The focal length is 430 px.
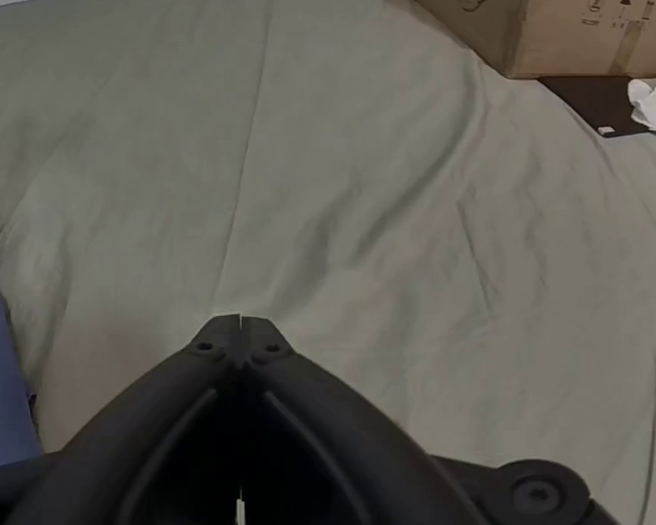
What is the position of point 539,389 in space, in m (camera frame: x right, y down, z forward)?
(0.161, 0.103, 0.306)

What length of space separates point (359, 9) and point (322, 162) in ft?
1.522

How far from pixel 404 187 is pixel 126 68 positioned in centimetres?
42.1

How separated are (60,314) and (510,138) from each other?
507 millimetres

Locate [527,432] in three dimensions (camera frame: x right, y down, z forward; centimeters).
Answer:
(14.5, 12.7, 28.6)

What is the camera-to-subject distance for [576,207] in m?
0.427

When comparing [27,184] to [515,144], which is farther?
[515,144]

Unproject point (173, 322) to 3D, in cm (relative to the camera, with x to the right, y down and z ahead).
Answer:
(-11.1, 4.8, 30.6)

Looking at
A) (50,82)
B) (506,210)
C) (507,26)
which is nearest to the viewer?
(506,210)

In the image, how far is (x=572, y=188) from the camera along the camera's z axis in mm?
444

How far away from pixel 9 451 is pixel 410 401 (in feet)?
0.864

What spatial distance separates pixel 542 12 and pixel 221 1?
1.909 ft

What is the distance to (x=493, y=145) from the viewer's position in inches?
18.81

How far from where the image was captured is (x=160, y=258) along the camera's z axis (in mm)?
337

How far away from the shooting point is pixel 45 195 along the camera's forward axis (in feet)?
1.176

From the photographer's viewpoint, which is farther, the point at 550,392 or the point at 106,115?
the point at 106,115

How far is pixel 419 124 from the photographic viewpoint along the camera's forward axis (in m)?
0.488

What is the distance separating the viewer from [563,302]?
35.4cm

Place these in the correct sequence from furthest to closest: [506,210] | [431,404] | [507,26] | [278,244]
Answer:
[507,26]
[506,210]
[278,244]
[431,404]

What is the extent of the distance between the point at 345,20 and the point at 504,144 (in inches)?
15.26

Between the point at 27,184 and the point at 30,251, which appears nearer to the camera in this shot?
the point at 30,251

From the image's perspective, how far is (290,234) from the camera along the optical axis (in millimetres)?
370

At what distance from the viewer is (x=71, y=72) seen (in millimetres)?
502
